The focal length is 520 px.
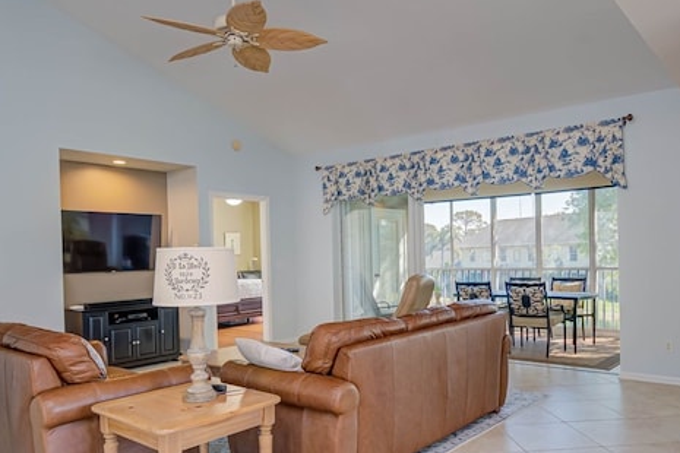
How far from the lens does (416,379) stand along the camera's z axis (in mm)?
3032

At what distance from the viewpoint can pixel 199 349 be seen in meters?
2.54

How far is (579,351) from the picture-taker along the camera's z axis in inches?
255

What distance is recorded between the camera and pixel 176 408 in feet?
7.86

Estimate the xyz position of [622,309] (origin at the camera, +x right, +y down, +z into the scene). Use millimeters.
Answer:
(2734, 802, 4949)

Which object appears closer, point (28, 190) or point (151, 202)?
point (28, 190)

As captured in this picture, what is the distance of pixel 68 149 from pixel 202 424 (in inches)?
164

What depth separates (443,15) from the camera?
4.34 meters

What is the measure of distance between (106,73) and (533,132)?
459 centimetres

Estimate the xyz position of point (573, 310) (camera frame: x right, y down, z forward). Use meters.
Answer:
(3.02, 1.09, 6.61)

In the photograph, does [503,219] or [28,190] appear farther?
[503,219]

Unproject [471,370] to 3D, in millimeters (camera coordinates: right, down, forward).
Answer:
(918, 1006, 3564)

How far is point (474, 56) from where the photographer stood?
4.81 m

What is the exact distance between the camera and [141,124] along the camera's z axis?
597 cm

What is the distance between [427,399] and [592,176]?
588 cm

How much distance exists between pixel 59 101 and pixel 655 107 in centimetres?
573

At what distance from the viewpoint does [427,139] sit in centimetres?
644

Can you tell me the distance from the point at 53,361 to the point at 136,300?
3.70 meters

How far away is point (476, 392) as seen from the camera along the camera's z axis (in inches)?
143

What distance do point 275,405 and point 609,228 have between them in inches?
285

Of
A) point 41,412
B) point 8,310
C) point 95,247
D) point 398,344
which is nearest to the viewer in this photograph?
point 41,412

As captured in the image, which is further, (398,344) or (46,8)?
(46,8)

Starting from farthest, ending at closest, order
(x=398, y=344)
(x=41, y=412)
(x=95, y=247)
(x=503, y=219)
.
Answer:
(x=503, y=219), (x=95, y=247), (x=398, y=344), (x=41, y=412)
